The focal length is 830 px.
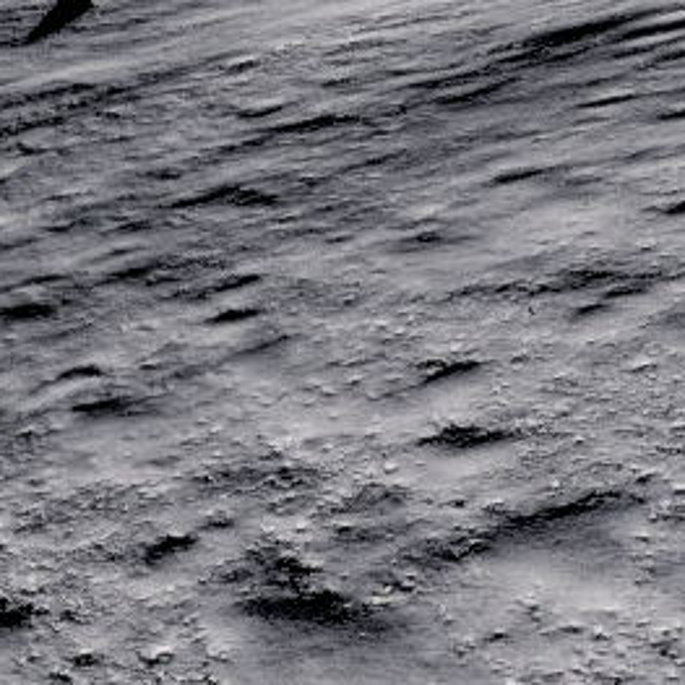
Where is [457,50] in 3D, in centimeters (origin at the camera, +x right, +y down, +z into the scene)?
(229, -612, 1922)

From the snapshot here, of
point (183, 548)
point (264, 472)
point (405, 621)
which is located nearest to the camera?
point (405, 621)

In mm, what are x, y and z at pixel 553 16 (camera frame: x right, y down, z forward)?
(4359, -6855, 19639)

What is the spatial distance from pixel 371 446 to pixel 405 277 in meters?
3.21

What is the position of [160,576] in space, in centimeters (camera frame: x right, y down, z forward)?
(-131, 168, 566)

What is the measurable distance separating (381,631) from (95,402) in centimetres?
484

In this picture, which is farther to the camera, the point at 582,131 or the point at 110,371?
the point at 582,131

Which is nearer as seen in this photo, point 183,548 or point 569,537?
point 569,537

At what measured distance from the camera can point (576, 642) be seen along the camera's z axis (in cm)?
440

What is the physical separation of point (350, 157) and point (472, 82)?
3.59m

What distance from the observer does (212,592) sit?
539 centimetres

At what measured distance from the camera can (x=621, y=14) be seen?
706 inches

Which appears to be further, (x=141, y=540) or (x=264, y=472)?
(x=264, y=472)

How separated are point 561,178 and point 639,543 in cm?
664

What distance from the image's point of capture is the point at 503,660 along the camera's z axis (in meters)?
4.39

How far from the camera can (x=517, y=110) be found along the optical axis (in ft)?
45.8

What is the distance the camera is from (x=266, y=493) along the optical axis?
6.28 meters

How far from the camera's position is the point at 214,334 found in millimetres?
9303

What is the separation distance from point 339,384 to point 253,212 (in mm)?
6060

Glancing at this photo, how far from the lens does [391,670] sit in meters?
4.48

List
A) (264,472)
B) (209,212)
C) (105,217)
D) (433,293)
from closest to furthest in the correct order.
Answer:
(264,472)
(433,293)
(209,212)
(105,217)

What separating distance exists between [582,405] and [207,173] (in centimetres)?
1102

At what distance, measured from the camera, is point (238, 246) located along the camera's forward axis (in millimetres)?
11792
